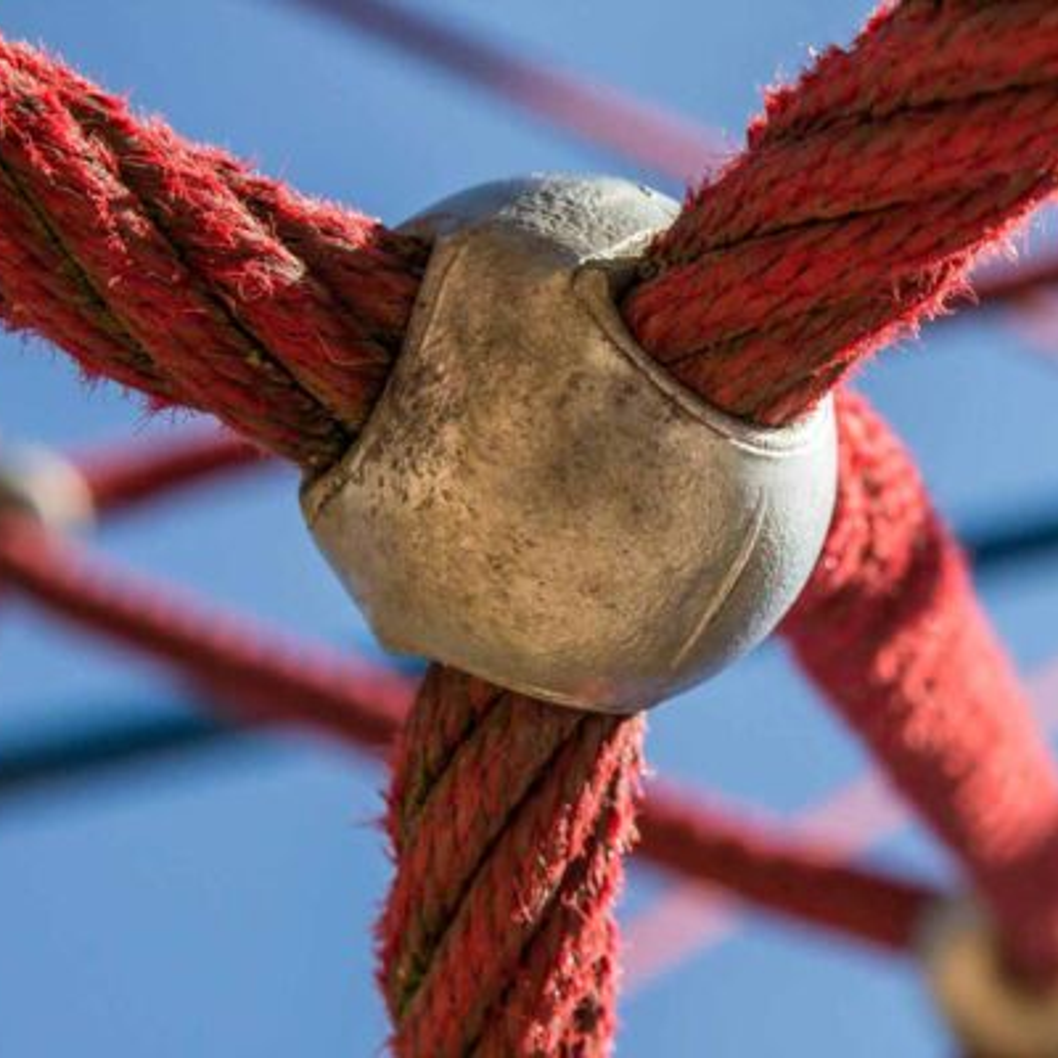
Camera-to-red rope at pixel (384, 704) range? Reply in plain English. The red rope at pixel (384, 704) lies at roughly 168 centimetres from the camera.
